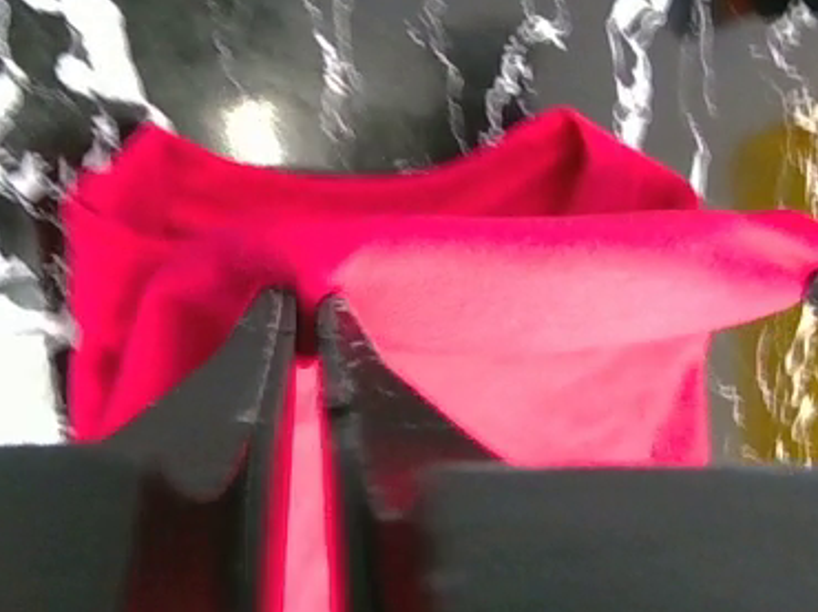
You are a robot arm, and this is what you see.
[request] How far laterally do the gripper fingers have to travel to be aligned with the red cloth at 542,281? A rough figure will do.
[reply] right by 2 inches
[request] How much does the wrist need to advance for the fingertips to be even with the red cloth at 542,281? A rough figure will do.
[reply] 1 inch
